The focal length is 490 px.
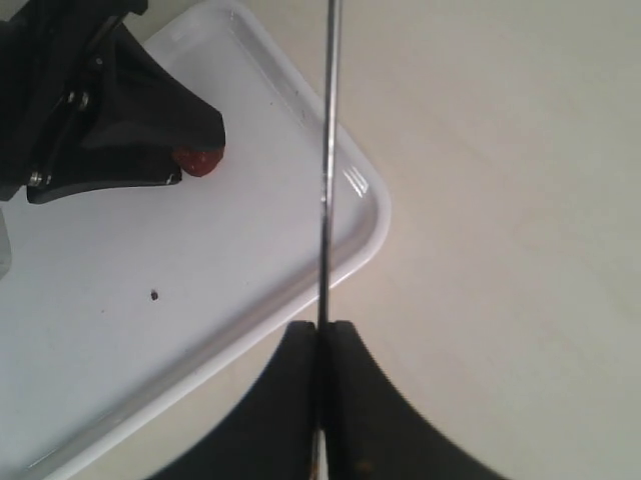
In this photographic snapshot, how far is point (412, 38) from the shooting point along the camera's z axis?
0.862 feet

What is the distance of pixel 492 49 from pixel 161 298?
21.1cm

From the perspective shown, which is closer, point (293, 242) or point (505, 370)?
point (505, 370)

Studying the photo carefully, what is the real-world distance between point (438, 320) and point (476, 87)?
0.116m

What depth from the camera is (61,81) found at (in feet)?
0.567

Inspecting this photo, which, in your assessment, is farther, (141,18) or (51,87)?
(141,18)

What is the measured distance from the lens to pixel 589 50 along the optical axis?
0.767ft

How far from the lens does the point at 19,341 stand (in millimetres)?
277

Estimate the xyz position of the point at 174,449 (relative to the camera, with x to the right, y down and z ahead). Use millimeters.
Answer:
(-68, 109, 236)

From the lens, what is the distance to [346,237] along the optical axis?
0.785 feet

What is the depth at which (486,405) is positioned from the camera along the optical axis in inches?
8.03

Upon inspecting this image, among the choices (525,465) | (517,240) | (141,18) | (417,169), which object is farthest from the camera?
(141,18)

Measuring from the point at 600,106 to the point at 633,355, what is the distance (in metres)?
0.109

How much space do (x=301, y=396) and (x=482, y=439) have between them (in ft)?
0.487

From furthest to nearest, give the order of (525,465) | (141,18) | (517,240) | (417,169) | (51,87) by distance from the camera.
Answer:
(141,18), (417,169), (517,240), (525,465), (51,87)

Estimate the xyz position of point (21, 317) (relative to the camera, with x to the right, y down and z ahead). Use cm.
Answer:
(-16.8, 5.5, 28.1)

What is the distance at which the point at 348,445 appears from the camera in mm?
69

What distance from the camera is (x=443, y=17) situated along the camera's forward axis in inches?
10.27

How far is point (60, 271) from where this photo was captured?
28.2 cm

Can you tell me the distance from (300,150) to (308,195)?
0.026 m

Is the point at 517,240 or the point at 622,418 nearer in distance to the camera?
the point at 622,418

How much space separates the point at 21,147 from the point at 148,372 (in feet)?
0.420

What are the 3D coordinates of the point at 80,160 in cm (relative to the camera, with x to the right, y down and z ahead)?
(-10.0, -2.5, 20.9)
